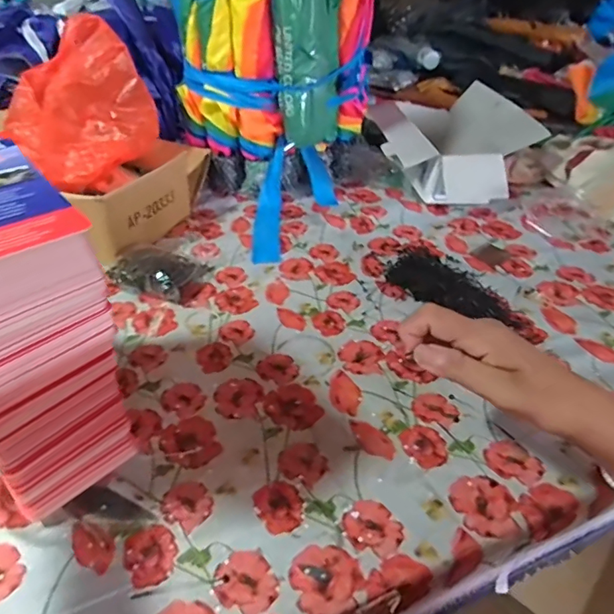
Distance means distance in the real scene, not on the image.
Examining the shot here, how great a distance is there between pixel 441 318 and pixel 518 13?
1.240 metres

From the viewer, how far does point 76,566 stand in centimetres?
34.6

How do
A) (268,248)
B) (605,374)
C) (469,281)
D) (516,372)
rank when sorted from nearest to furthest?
(516,372) → (605,374) → (469,281) → (268,248)

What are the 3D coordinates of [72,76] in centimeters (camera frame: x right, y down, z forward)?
(-31.0, -30.4, 61.2)

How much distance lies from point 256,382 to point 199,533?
0.491ft

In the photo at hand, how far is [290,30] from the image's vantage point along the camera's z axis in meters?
0.617

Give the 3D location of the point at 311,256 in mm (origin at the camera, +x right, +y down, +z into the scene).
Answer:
(5, -68, 657)

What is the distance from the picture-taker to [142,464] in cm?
40.8

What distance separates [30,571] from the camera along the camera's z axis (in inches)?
13.41

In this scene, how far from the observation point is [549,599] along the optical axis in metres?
0.791

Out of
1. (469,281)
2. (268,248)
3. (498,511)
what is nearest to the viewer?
(498,511)

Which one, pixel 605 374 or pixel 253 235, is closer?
pixel 605 374

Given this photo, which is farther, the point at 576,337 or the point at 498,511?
the point at 576,337

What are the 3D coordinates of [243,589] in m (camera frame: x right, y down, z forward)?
(-0.043, 0.187, 0.339)

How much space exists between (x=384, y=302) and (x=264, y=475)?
0.258m

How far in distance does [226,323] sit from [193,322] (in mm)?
37

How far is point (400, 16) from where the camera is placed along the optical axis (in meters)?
1.273

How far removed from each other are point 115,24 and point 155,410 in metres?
0.740

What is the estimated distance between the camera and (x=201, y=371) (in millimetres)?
492

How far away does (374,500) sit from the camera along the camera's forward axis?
0.391 metres

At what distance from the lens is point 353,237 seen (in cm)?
69.6

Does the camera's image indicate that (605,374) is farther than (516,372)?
Yes

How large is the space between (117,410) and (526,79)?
1030 millimetres
